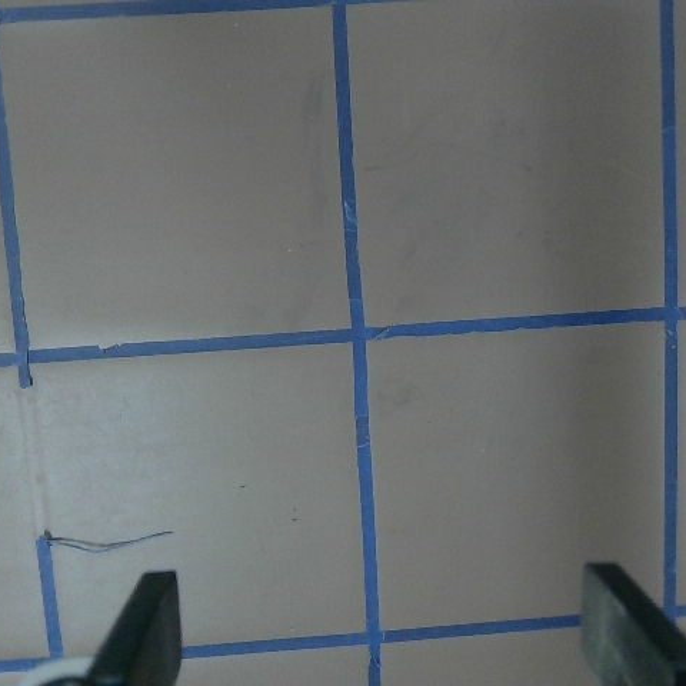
jaw tip to the blue tape near (46,565) distance: 43.2 centimeters
